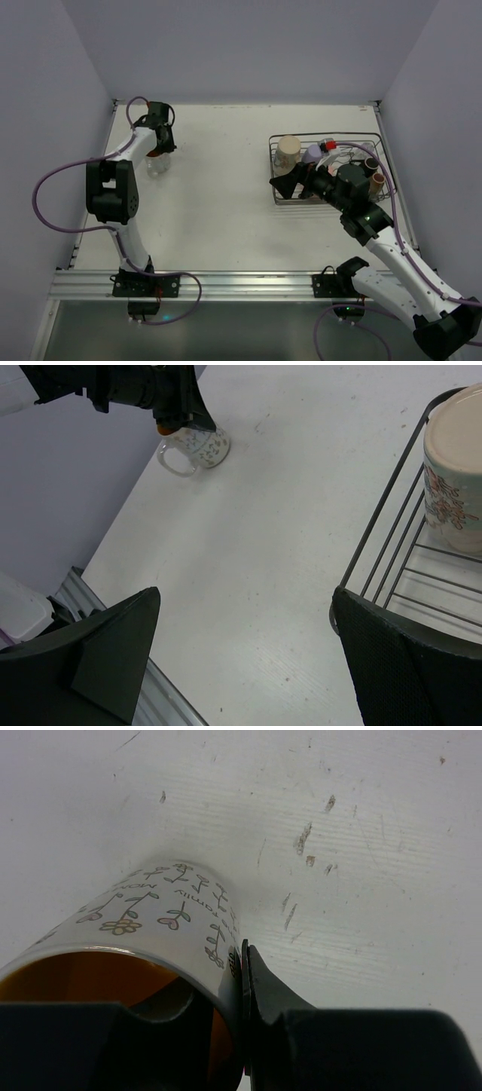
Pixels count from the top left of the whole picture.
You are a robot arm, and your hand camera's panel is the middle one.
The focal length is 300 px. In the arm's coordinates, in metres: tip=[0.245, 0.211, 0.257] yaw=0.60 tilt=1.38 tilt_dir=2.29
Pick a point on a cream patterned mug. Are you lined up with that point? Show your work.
Cream patterned mug: at (455, 470)
Spot straight below the gripper: (363, 648)
Offset right in the picture ~ 0.114 m
Offset up in the picture ~ 0.083 m
Picture right, in the arm's axes = (cos(yaw), sin(yaw)) = (cos(0.60), sin(0.60)) = (0.825, 0.565)
Picture up, in the arm's axes = (-sin(yaw), cos(yaw)) = (-0.565, 0.825)
Move = offset right * picture right + offset up * picture up = 0.114 * (0.825, 0.565) + 0.083 * (-0.565, 0.825) = (0.047, 0.133) m
Goal = tip + move = (0.245, 0.211) + (0.047, 0.133) = (0.292, 0.344) m
Distance to move = sqrt(0.047**2 + 0.133**2) = 0.141 m
Lined up (within 0.02 m)? 0.141 >= 0.02, so no
